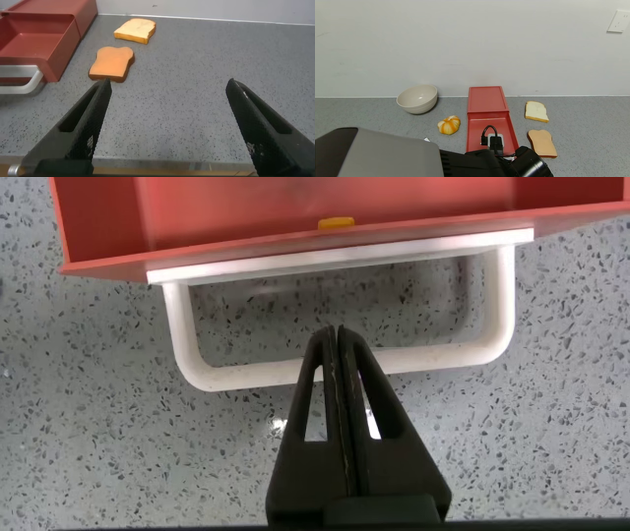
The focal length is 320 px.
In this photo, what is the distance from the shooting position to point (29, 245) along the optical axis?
16.6 centimetres

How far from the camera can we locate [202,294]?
168 millimetres

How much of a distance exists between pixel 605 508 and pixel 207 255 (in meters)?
0.248

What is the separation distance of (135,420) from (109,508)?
0.056m

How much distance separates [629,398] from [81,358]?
0.301 meters

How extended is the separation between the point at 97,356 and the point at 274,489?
151 mm

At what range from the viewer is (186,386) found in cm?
17.3

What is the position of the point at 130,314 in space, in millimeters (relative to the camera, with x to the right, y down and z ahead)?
(-96, -21, 169)

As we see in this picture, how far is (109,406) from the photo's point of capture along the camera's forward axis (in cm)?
17.5

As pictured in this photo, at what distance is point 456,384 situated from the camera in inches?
6.79

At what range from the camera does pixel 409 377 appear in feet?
0.565

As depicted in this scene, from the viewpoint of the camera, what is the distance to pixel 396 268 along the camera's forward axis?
16.6 centimetres

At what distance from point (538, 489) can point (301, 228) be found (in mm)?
197

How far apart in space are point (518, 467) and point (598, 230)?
0.133 metres

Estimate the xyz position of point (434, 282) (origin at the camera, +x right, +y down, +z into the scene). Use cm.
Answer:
(6.6, -3.7, 16.7)

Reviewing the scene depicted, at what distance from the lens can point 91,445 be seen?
17.8cm

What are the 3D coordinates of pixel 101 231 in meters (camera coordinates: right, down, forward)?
(-0.083, -0.049, 0.127)

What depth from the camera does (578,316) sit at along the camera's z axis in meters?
0.168
